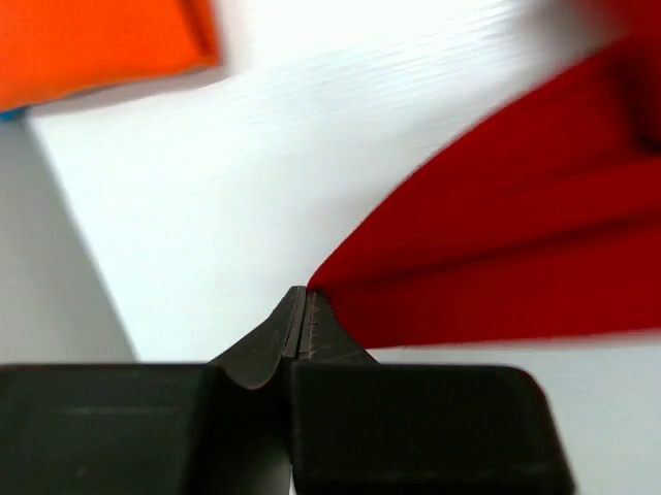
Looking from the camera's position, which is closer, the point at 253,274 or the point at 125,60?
the point at 125,60

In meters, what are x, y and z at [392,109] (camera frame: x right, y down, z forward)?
(0.041, -0.083, 0.236)

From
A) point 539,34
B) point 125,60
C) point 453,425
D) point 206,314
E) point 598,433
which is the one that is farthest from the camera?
point 206,314

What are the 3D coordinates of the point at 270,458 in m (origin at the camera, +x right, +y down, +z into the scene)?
(-0.008, 0.032, 0.063)

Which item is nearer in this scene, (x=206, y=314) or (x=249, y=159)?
(x=249, y=159)

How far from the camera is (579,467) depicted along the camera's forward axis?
28.2 centimetres

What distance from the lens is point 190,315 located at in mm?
344

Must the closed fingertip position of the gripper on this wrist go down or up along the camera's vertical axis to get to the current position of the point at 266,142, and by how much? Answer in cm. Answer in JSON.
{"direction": "up", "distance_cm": 8.8}

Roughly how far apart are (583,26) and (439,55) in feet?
0.221

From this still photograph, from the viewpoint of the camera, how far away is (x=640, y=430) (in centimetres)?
25.8

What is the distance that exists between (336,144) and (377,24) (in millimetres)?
70

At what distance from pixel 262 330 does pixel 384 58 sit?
0.615 ft

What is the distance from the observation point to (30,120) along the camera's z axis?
1.062ft

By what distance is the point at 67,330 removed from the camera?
39.9 centimetres

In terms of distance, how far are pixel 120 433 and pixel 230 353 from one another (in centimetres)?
5.7

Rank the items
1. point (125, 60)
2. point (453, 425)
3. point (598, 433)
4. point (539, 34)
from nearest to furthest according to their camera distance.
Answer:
1. point (453, 425)
2. point (539, 34)
3. point (125, 60)
4. point (598, 433)

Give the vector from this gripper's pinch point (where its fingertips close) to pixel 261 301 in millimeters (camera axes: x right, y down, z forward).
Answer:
(-42, 22, 166)

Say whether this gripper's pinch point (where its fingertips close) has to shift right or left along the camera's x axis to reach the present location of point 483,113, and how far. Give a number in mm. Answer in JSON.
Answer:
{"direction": "right", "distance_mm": 94}

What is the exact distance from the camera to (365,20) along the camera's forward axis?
223mm

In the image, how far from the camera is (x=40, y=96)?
26.9 cm

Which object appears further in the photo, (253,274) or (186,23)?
(253,274)

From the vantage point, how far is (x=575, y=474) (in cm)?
28.5

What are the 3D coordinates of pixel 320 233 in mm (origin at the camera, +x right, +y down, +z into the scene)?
(-1, -12, 278)

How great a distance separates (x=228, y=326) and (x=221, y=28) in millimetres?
218

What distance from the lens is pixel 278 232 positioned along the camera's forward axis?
289 millimetres

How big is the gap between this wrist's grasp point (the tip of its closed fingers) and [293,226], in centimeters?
13.9

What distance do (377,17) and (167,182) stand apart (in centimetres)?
18.4
